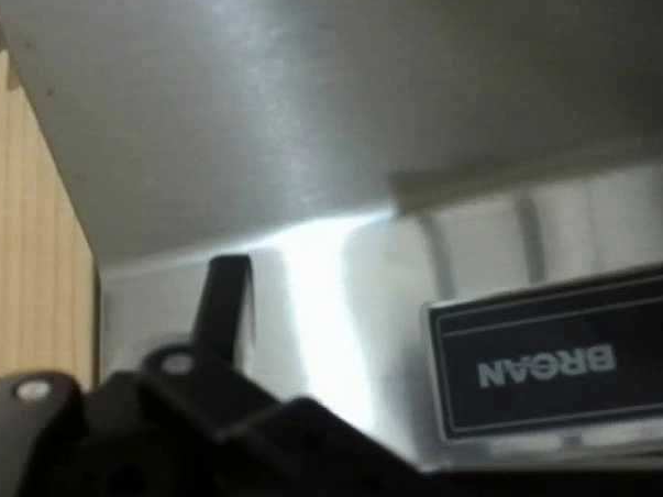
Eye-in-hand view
Prompt: is the slim black control strip at [549, 396] behind the point at [220, 354] depth-wise
Reply YES or NO.
Response: YES

Prompt: Am I right that the point at [622, 77] is closer to the camera than the point at [24, 268], or not? Reply YES or NO.
Response: YES

Prompt: The point at [96, 361] — depth?
Response: 23.8 centimetres

Prompt: Is the distance from the camera to the point at [308, 324] greater than the distance to the point at [157, 78]? Reply YES or NO.
Response: YES

